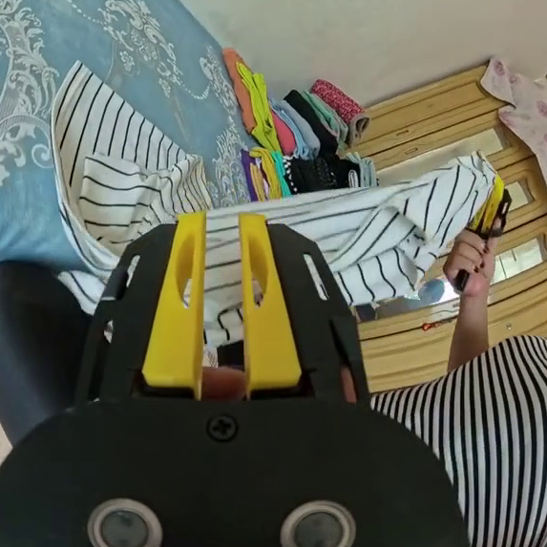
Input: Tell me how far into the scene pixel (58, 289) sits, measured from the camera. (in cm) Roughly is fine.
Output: 24 centimeters
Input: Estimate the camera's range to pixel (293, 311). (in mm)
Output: 83 millimeters
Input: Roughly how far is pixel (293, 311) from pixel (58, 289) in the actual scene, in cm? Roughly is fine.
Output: 29 centimeters
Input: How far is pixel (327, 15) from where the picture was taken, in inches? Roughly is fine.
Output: 36 inches
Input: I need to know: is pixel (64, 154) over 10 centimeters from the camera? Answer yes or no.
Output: yes
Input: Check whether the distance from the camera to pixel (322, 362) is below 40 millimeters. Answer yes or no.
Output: no
